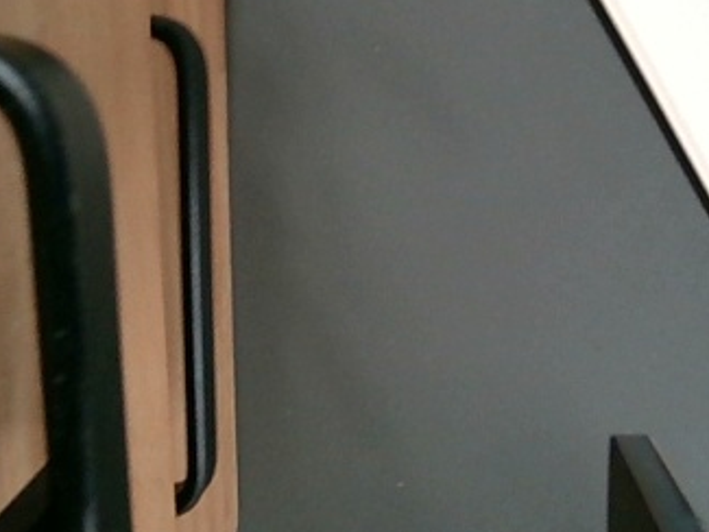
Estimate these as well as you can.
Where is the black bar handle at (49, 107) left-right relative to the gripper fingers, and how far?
Close to 4.0 cm left.
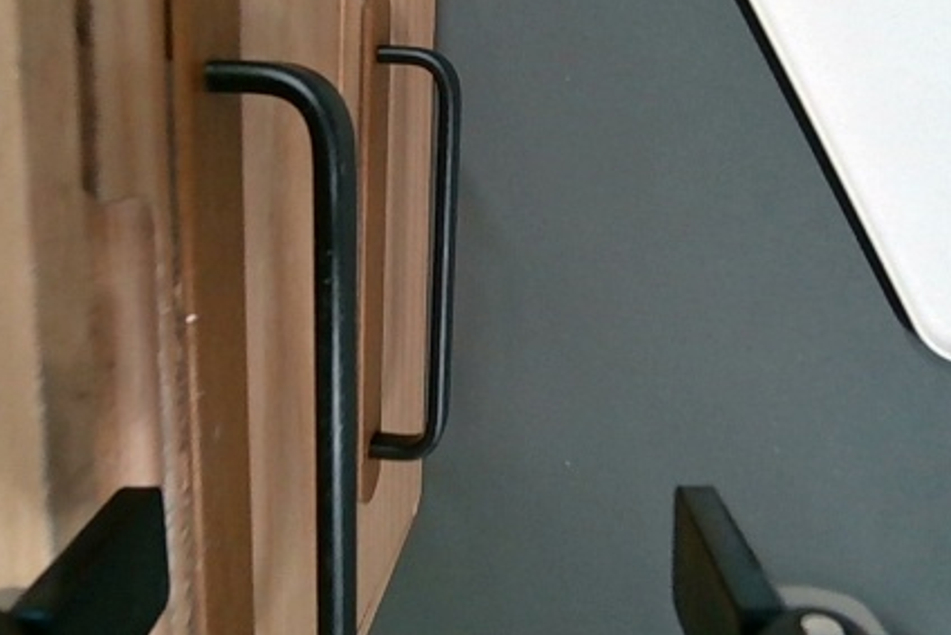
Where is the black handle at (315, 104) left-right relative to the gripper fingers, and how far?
Close to 2.2 cm left.
